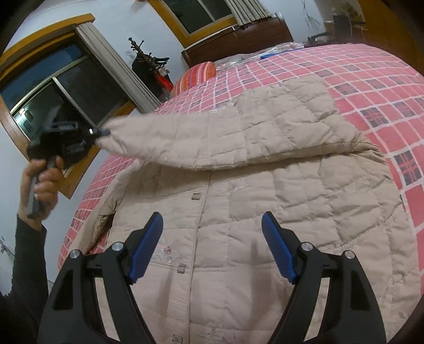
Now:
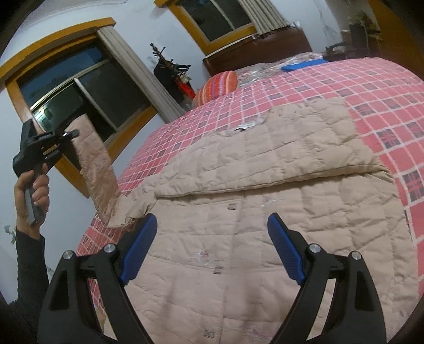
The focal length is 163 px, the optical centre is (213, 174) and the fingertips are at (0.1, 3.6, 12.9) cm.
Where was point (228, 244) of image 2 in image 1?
[190, 239]
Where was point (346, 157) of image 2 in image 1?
[322, 134]
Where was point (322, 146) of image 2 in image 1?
[294, 125]
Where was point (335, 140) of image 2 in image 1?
[310, 117]
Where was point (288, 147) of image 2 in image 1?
[256, 128]
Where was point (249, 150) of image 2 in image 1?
[215, 133]
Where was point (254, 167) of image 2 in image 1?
[217, 148]
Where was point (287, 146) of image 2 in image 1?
[256, 127]
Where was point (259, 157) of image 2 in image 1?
[224, 138]
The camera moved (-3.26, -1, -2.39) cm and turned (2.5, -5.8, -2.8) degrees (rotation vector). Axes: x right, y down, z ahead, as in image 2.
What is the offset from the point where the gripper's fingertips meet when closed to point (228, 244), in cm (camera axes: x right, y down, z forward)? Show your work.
Same point in image 1: (190, 239)
Lens distortion: too large to triangulate
Estimated depth ≈ 20.2 cm
Right of the camera ≈ 2.0 cm
Down from the camera ≈ 9.4 cm
Offset = (right, down, depth) − fingertips = (2.0, 9.4, 20.2) − (0.1, 3.6, 12.9) = (1.9, 5.8, 7.3) cm
Would closing now pinch that exact spot? no
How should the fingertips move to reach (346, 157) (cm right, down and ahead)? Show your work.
Same point in image 1: (322, 134)
Lens distortion: too large to triangulate
Estimated depth ≈ 15.9 cm
Right of the camera ≈ 17.5 cm
Down from the camera ≈ -2.3 cm
Offset = (right, down, depth) − fingertips = (17.5, -2.3, 15.9) − (0.1, 3.6, 12.9) = (17.4, -5.9, 3.0) cm
Would closing now pinch that exact spot? no
